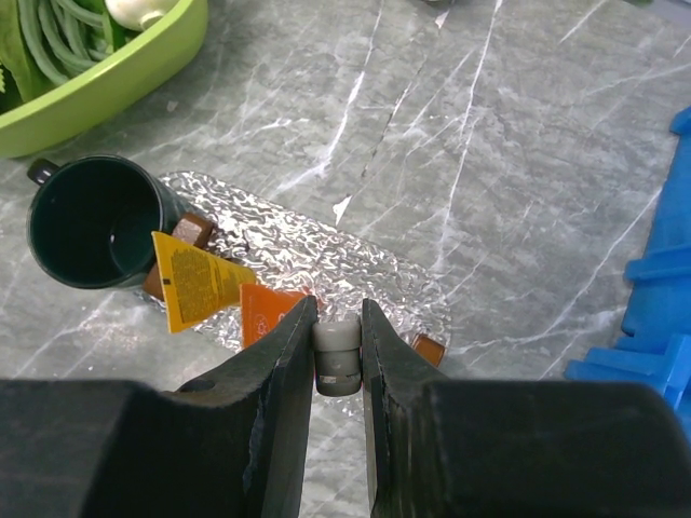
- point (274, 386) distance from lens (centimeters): 7.6
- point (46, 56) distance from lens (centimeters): 34.3
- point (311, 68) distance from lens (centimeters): 37.6
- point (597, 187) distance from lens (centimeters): 35.8
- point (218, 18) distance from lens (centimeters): 38.4
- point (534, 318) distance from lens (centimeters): 34.5
